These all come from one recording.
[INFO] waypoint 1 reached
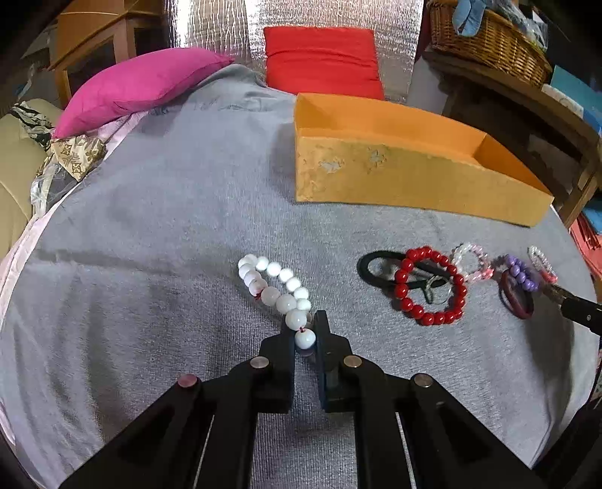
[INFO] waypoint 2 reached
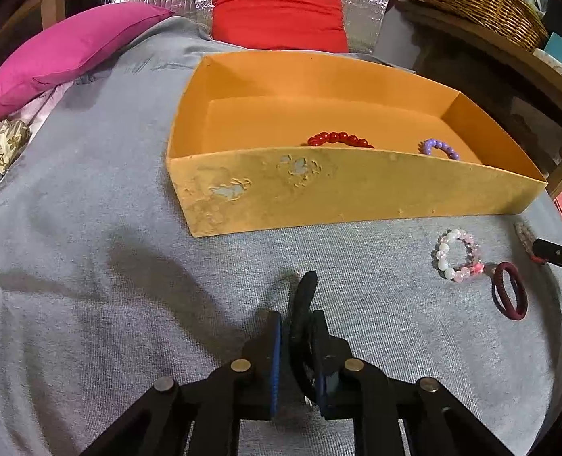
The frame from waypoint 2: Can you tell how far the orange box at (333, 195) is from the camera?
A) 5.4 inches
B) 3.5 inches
A) 5.4 inches

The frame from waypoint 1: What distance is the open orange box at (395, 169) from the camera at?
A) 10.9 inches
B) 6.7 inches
B) 6.7 inches

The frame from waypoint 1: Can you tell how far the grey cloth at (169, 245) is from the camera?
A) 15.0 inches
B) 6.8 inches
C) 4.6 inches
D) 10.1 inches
B) 6.8 inches

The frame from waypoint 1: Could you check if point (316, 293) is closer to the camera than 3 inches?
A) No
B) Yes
A) No

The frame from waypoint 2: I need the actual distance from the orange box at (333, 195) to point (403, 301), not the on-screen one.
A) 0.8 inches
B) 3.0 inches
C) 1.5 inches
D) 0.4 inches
B) 3.0 inches

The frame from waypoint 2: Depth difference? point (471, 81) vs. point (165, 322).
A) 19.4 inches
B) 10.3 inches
A) 19.4 inches

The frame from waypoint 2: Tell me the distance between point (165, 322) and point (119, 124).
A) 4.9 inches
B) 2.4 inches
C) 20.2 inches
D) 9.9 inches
D) 9.9 inches

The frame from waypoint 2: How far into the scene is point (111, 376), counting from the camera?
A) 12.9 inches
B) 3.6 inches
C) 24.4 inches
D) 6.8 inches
B) 3.6 inches

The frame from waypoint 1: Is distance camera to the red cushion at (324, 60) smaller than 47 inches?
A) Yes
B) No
A) Yes

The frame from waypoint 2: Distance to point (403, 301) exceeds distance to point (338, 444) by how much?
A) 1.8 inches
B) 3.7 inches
A) 1.8 inches

